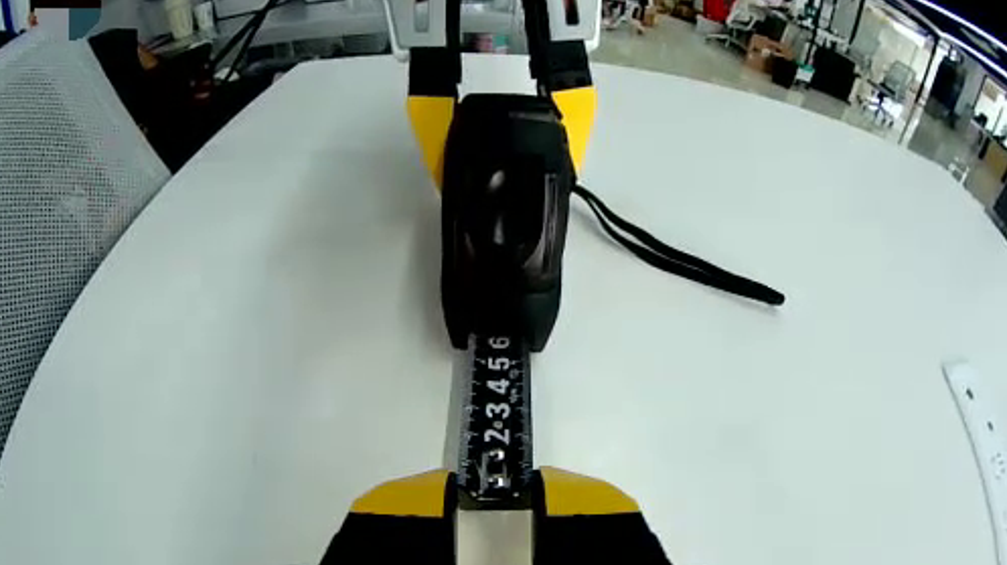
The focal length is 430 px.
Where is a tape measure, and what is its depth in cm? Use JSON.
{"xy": [495, 466], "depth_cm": 11.9}
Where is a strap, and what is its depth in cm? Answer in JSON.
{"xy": [651, 250], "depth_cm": 22.3}
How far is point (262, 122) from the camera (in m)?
0.330
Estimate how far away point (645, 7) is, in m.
3.567
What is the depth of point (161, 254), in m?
0.203
